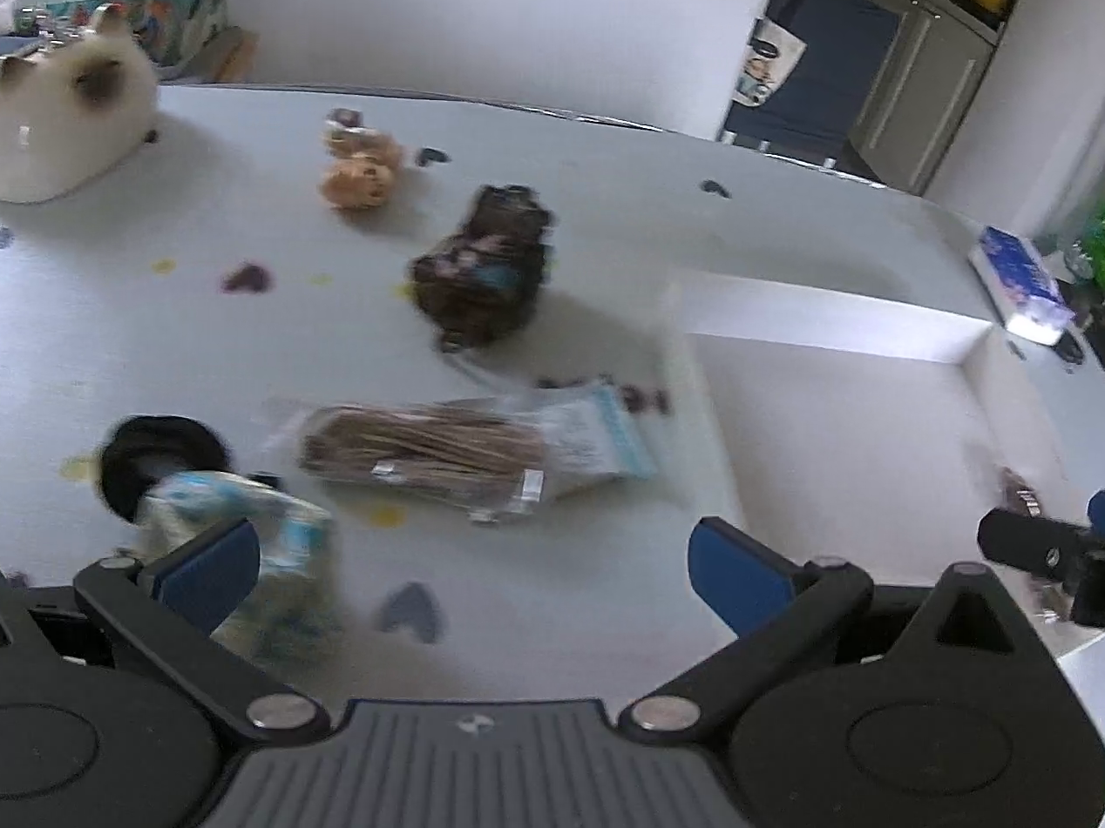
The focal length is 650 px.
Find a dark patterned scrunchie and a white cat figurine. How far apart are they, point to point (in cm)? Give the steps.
Dark patterned scrunchie: at (484, 277), depth ≈ 34.7 cm
White cat figurine: at (62, 133), depth ≈ 39.2 cm
Gap across the image ≈ 33.8 cm
Depth gap = 39.2 - 34.7 = 4.5 cm
Straight-line distance = sqrt(gap across the image^2 + depth gap^2) = sqrt(33.8^2 + 4.5^2) = 34.1 cm
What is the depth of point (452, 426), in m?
0.317
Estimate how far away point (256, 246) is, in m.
0.412
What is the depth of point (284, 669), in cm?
24.5
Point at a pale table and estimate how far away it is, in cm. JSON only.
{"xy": [40, 346], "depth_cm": 33.2}
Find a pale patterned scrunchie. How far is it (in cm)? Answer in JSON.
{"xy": [296, 572], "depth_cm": 21.8}
